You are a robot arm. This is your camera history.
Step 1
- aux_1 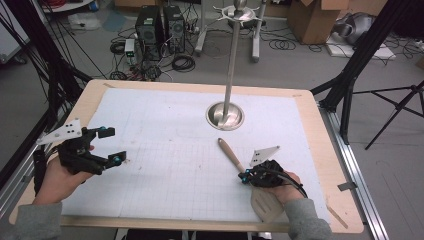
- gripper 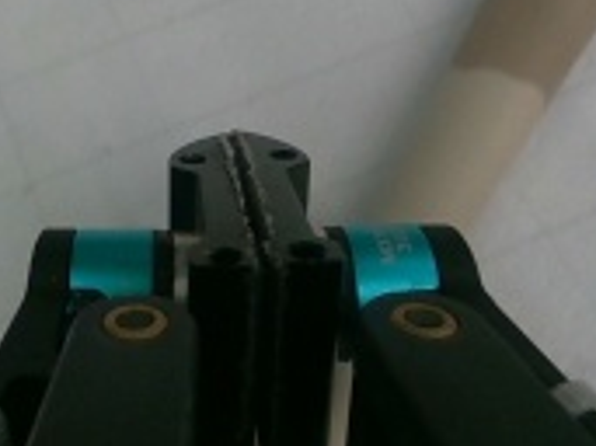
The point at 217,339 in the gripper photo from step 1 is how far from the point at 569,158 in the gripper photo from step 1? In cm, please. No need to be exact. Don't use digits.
eight centimetres
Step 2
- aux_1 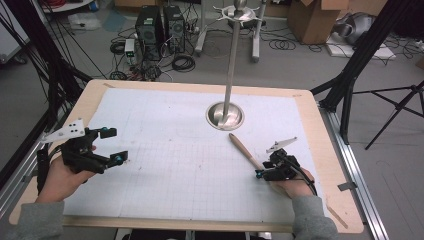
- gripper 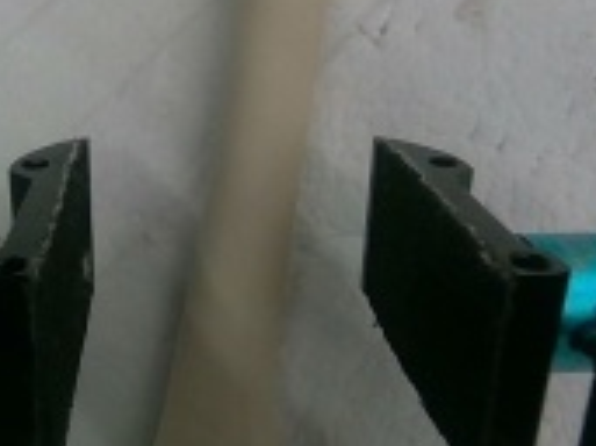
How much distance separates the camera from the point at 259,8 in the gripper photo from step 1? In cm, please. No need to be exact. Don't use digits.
thirteen centimetres
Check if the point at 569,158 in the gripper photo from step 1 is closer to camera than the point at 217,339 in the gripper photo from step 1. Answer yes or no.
no
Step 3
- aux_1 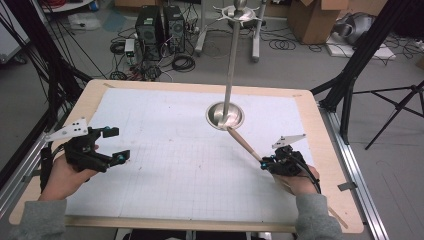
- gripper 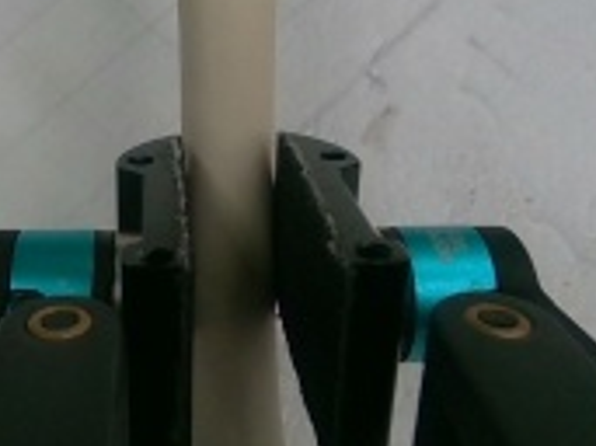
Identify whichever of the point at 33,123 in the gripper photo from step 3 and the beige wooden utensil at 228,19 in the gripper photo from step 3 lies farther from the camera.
the point at 33,123 in the gripper photo from step 3
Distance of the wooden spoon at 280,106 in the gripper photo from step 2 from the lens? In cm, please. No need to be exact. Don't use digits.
twelve centimetres
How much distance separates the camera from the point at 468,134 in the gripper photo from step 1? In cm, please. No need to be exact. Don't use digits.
twelve centimetres
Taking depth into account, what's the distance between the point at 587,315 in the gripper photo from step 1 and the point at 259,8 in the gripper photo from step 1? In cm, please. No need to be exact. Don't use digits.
seven centimetres
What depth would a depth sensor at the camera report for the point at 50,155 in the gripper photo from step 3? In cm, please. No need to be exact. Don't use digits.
fifteen centimetres
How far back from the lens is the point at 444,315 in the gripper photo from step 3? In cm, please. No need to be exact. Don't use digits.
seven centimetres
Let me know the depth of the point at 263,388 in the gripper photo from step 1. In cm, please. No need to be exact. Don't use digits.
eight centimetres
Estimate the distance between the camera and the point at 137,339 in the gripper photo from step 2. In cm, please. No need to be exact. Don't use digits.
eleven centimetres
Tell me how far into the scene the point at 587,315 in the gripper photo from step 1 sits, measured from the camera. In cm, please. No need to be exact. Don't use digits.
twelve centimetres
